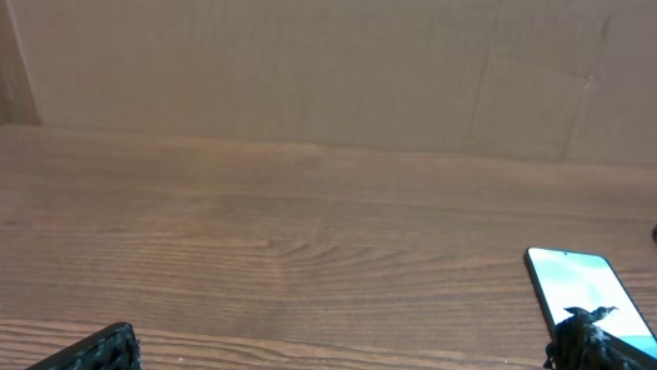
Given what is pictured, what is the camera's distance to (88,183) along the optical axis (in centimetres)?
49.3

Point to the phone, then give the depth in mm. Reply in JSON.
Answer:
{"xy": [578, 285], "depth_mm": 348}

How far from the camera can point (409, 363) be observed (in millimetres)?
282

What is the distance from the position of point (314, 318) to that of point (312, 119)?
35.5 centimetres

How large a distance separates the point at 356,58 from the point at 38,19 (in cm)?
44.4

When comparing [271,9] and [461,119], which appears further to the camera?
[461,119]

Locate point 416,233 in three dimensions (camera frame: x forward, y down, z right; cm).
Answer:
(42.4, 5.1, 9.3)

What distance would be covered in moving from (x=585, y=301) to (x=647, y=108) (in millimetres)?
393

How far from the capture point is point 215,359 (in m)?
0.280

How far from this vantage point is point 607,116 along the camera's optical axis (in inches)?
22.64

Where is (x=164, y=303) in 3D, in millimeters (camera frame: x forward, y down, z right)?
(325, 95, -132)

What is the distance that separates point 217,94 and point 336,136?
185 mm

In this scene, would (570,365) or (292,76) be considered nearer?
(570,365)

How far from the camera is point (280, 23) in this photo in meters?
0.553

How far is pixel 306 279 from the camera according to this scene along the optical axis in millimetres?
355

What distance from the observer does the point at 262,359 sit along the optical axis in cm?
28.1

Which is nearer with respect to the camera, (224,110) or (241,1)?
(241,1)

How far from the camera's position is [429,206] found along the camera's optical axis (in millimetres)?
471
